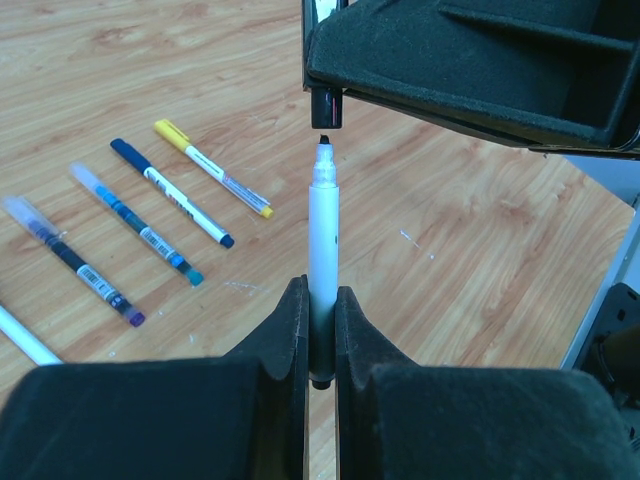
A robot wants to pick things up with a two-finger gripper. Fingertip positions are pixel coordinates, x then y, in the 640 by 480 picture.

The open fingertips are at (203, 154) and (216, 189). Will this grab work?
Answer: No

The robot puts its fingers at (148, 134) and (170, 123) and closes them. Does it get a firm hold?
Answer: No

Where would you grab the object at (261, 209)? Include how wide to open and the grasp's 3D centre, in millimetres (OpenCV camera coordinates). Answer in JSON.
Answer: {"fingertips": [[198, 180], [223, 163]], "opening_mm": 31, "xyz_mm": [-104, -65, 354]}

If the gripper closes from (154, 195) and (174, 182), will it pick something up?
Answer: Yes

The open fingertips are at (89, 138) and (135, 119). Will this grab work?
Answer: No

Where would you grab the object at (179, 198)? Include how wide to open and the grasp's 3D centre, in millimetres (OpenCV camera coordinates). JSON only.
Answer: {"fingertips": [[155, 204], [185, 185]], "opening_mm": 31, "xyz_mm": [-132, -41, 330]}

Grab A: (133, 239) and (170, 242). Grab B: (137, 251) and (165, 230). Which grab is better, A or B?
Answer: B

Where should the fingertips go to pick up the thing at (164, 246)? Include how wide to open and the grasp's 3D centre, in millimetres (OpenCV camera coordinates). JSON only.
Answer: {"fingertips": [[117, 236], [150, 214]], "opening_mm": 31, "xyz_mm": [-151, -14, 306]}

